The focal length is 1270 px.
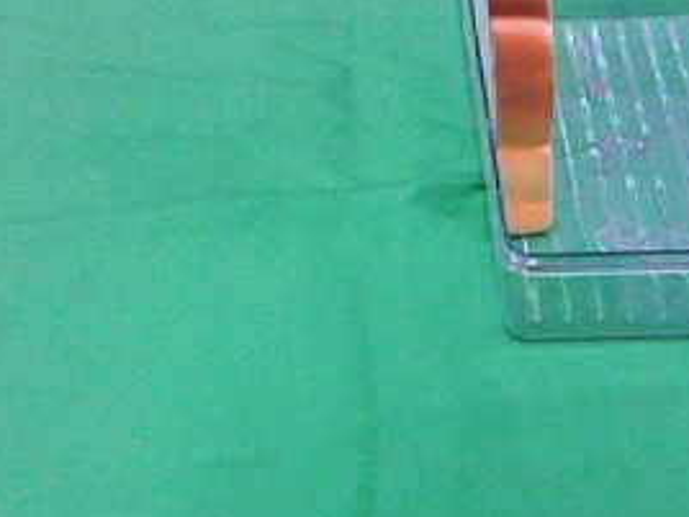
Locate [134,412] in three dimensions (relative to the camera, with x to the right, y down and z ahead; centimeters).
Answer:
(-7.1, 5.3, 42.9)

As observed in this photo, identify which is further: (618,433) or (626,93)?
(626,93)

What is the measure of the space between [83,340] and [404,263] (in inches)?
4.73

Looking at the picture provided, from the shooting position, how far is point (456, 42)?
1.807ft

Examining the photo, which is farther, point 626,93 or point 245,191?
point 626,93

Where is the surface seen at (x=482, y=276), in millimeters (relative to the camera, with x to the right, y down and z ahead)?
(50, 7, 464)

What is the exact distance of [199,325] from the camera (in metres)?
0.453

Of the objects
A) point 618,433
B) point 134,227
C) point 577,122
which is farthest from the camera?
point 577,122

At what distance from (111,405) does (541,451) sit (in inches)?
5.71

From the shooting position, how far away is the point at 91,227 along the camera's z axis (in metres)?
0.484

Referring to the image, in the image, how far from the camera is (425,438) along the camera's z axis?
421 mm

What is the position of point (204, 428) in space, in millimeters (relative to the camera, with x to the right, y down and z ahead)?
(-47, 57, 425)

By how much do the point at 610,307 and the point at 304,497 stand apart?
12.2 centimetres

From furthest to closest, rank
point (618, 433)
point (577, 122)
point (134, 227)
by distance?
point (577, 122) > point (134, 227) > point (618, 433)

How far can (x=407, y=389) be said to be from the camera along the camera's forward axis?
434 mm

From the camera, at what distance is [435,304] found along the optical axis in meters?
0.457

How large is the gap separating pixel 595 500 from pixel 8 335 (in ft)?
0.690

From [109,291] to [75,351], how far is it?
0.092 ft

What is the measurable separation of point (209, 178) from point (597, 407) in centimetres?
17.6

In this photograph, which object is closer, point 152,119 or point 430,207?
point 430,207

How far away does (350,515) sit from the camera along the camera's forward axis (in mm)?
403

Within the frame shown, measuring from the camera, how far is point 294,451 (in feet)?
1.374

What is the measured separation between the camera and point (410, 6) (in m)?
0.567
